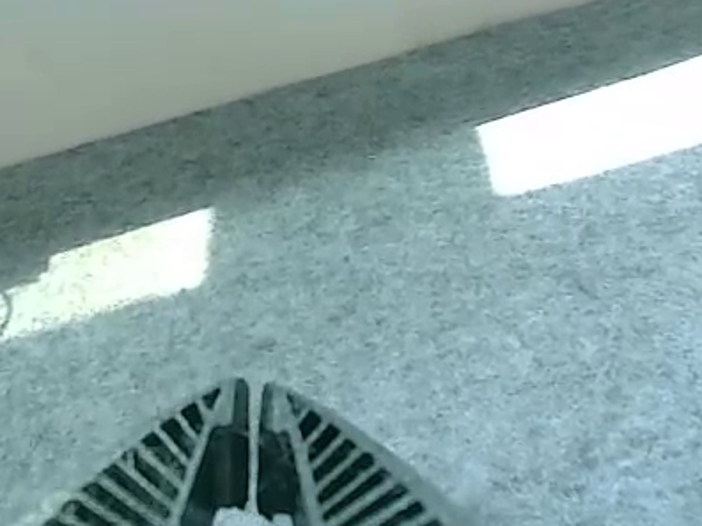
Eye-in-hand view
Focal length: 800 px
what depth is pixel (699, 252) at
The camera is 31.2 centimeters from pixel (699, 252).

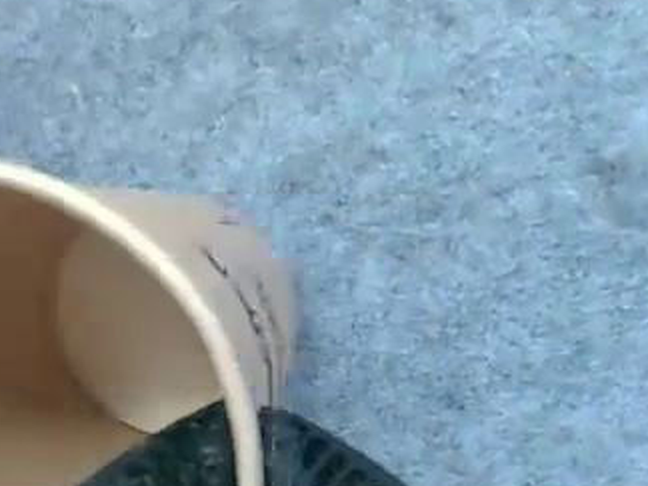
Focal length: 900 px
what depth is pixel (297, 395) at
The camera is 20.6 centimeters from pixel (297, 395).

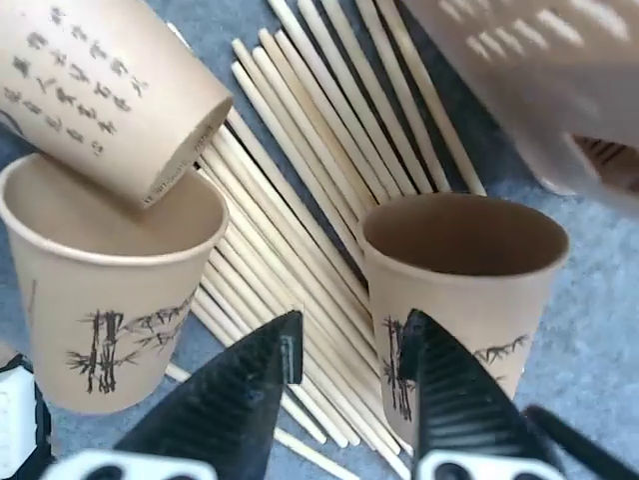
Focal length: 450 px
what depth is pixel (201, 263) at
The camera is 15.8 centimeters from pixel (201, 263).

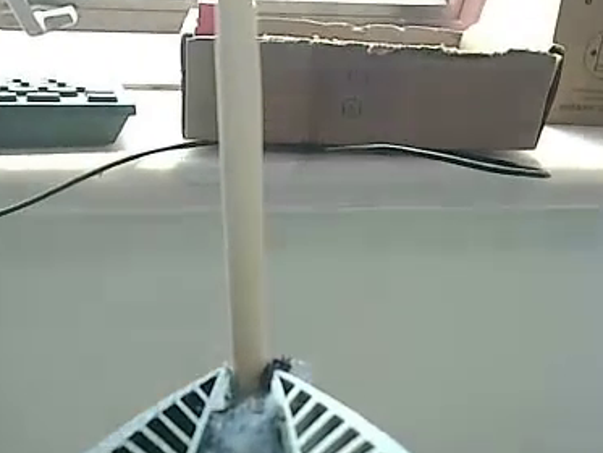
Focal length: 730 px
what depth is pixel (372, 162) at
The camera is 37.8 centimeters from pixel (372, 162).

